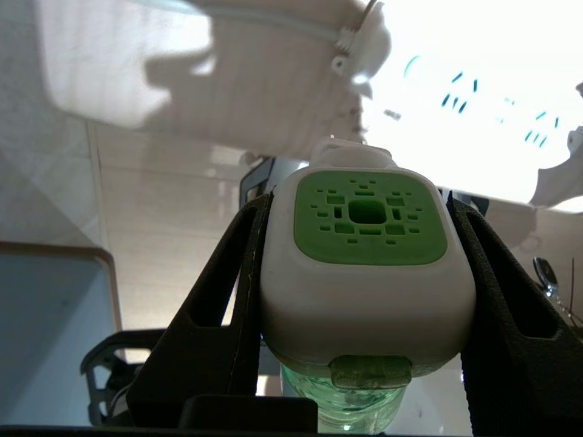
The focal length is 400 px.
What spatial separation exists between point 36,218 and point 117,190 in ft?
0.904

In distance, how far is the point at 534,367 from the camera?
0.063m

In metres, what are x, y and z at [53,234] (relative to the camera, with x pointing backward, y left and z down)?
(-1.255, 0.717, 0.050)

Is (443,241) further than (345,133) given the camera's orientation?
No

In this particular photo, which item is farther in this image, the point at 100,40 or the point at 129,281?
the point at 129,281

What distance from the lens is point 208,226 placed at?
1225 millimetres

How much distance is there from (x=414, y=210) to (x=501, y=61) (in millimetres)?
203

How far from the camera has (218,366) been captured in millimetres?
69

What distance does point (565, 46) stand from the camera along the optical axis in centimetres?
25.9

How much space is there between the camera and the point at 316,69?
0.264 metres

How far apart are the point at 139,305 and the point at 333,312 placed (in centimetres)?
145.2

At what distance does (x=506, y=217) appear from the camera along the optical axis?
114.9cm

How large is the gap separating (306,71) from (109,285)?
3.918 feet

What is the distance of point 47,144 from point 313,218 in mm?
1218

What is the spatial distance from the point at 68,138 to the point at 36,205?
254 millimetres

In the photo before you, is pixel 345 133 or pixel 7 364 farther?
pixel 7 364

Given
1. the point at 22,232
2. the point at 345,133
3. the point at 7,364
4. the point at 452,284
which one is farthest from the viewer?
the point at 22,232

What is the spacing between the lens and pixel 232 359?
0.229 ft

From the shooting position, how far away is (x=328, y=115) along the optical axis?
280 millimetres

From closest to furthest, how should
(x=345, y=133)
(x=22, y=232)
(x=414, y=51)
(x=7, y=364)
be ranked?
(x=414, y=51)
(x=345, y=133)
(x=7, y=364)
(x=22, y=232)

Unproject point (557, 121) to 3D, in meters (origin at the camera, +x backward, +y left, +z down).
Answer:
(-0.255, -0.182, -0.067)

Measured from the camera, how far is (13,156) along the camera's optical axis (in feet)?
3.675

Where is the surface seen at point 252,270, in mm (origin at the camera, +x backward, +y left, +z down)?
(-90, 9, 12)
